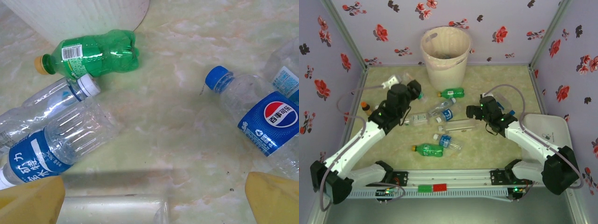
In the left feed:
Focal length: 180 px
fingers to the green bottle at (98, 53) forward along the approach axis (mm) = 189
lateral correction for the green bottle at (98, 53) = left
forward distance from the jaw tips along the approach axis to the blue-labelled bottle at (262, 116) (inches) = 3
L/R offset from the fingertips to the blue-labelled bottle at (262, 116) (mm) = 104 to the right
